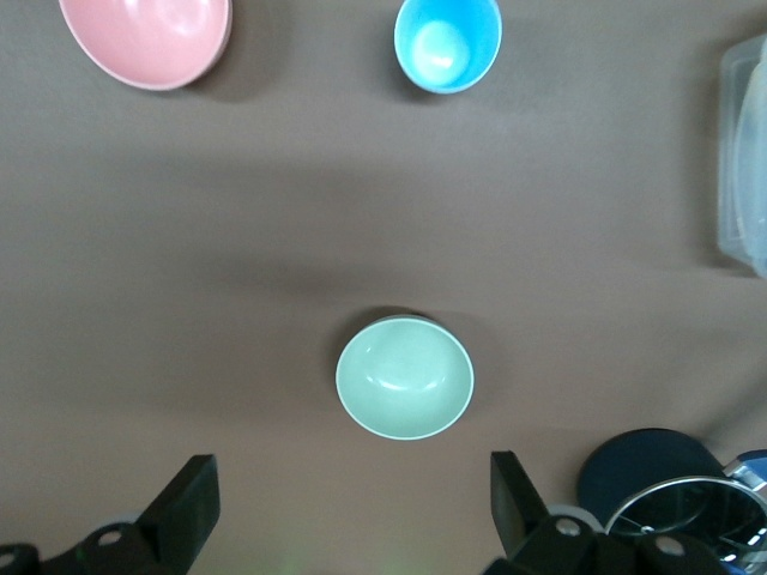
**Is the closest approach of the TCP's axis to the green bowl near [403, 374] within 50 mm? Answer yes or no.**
No

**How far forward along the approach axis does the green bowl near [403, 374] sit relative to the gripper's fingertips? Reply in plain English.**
Counting only the direction the gripper points, the green bowl near [403, 374] is ahead of the jaw tips by 335 mm.

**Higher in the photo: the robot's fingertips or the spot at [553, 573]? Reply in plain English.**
In the photo, the robot's fingertips appear higher than the spot at [553, 573].

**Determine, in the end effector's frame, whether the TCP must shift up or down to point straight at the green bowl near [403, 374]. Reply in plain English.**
In gripper coordinates, pointing straight at the green bowl near [403, 374] requires the gripper to move down.

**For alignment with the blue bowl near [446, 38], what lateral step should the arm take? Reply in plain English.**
Measured left/right from the fingertips, the blue bowl near [446, 38] sits 65 mm to the right.

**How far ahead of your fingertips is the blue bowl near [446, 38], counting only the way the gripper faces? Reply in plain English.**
The gripper's remaining advance to be level with the blue bowl near [446, 38] is 261 mm.

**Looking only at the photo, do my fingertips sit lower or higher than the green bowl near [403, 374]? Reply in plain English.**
The fingertips are lower in the photo.

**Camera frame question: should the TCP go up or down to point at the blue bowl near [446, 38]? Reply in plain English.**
To face the blue bowl near [446, 38] head-on, the arm should shift in its camera frame up.

